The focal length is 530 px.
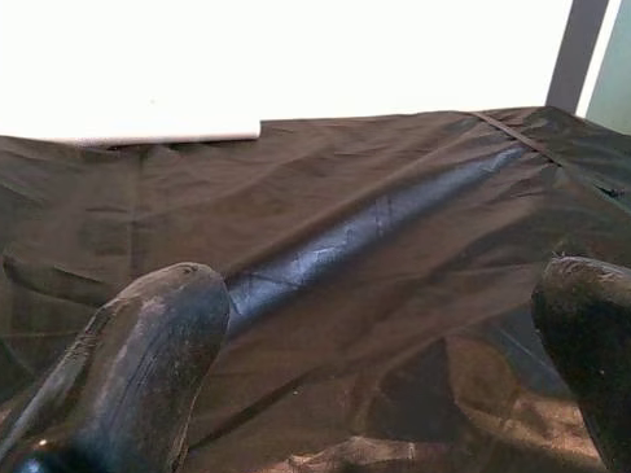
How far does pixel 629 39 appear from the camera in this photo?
848mm

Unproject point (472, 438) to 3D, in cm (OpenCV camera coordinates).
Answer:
(6.3, 8.2, 20.6)

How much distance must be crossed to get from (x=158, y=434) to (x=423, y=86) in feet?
2.42

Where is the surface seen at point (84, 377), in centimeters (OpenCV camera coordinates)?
(-2.7, 1.7, 6.2)

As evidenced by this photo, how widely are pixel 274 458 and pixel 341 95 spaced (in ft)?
1.92

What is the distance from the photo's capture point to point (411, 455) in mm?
200

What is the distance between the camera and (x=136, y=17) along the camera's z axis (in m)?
0.61

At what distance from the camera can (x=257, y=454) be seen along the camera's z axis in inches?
7.88

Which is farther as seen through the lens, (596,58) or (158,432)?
(596,58)

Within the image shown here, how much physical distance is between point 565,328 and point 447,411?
0.476ft

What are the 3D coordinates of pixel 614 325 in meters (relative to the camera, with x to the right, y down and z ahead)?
(0.043, 0.013, 0.073)

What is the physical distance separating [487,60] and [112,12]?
0.50 metres

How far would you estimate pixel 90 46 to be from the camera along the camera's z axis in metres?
0.61

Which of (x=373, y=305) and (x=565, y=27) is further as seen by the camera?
(x=565, y=27)

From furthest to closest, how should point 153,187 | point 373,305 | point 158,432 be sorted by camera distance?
point 153,187, point 373,305, point 158,432

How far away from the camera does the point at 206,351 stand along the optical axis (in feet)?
0.29

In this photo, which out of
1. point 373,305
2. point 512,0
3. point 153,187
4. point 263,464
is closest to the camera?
point 263,464

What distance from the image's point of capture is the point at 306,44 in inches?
26.58

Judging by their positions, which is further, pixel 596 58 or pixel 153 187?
pixel 596 58

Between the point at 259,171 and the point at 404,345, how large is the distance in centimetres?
26.8

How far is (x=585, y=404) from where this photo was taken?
8.2cm

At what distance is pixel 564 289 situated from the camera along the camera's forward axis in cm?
8.7
